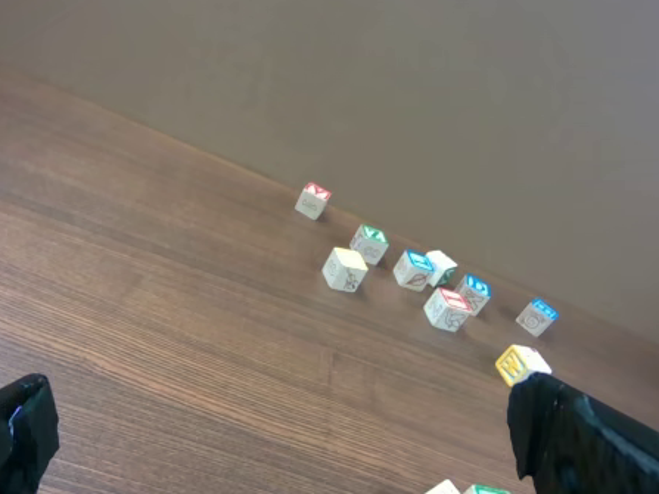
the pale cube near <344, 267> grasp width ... 3.9 centimeters
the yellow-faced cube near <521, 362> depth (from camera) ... 44.6 centimeters
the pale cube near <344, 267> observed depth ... 45.9 centimeters
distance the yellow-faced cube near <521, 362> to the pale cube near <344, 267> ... 18.7 centimeters
